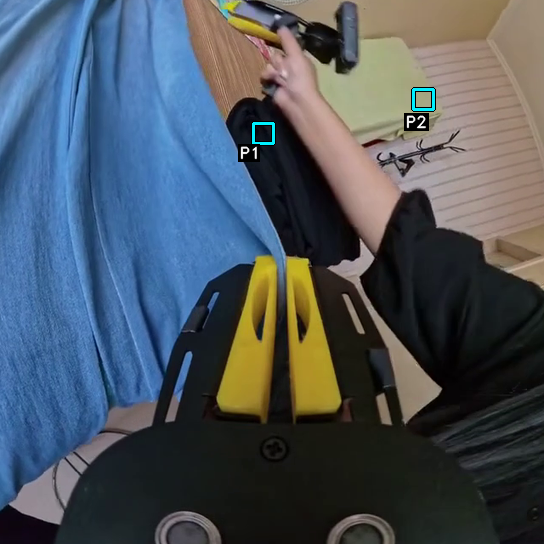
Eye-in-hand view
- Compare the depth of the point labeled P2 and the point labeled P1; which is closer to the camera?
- The point labeled P1 is closer.
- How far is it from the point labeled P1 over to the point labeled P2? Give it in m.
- About 2.063 m.
